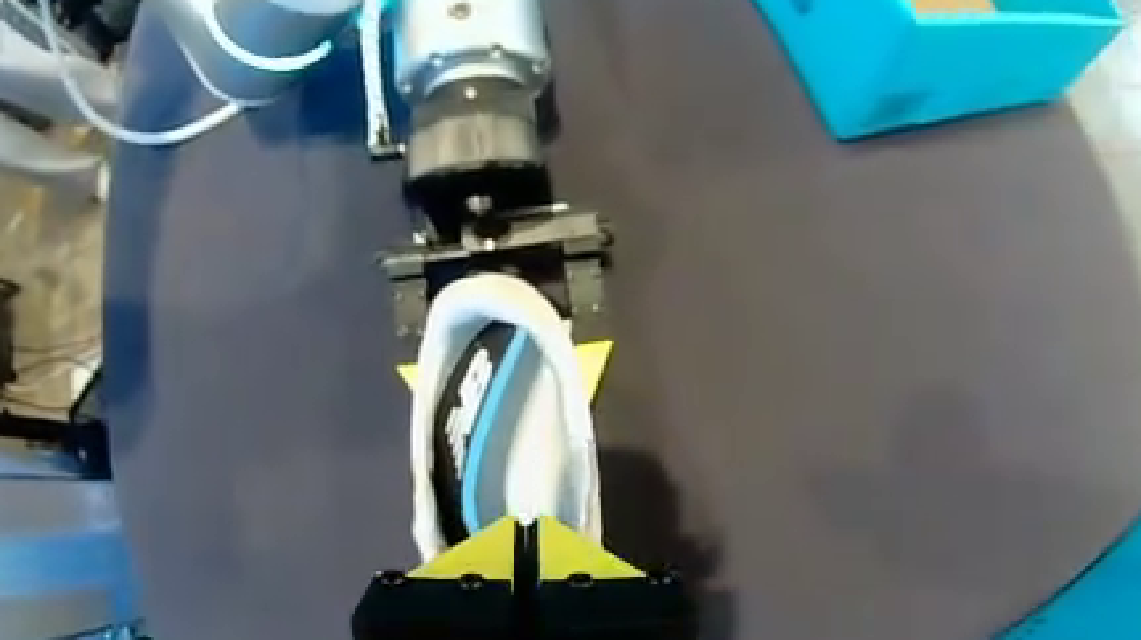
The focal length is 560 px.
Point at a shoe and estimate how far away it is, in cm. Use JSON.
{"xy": [501, 411], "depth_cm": 24.9}
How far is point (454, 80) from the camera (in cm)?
28.8
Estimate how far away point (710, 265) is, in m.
0.35
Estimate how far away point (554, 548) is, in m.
0.10
